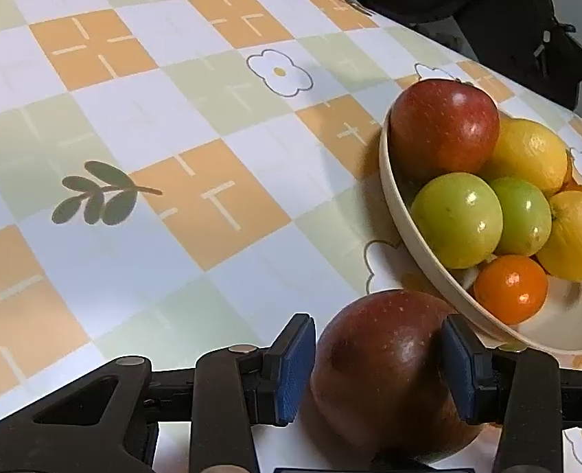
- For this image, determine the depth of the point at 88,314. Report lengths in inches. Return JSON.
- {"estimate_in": 7.0}
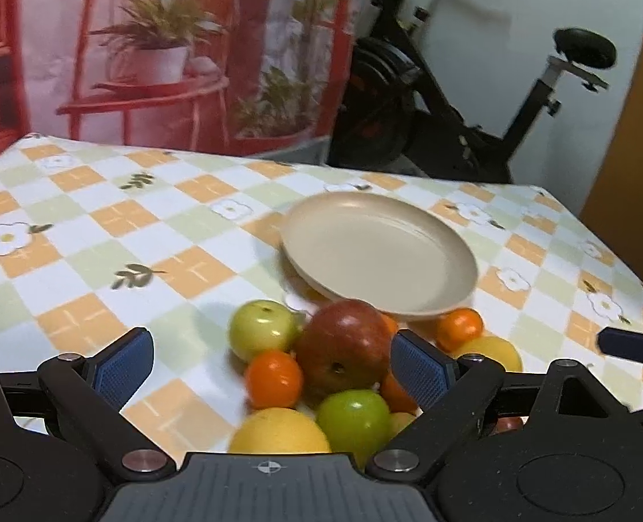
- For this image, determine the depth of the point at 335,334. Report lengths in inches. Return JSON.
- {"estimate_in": 10.2}
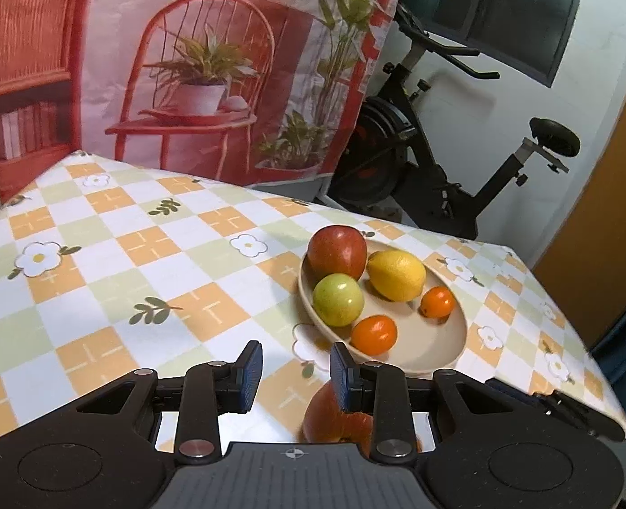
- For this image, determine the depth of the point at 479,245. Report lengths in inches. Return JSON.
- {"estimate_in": 24.4}
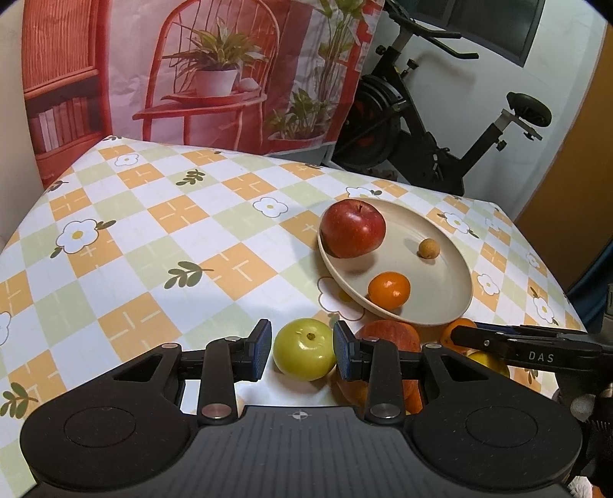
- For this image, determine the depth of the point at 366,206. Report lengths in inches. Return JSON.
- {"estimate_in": 11.5}
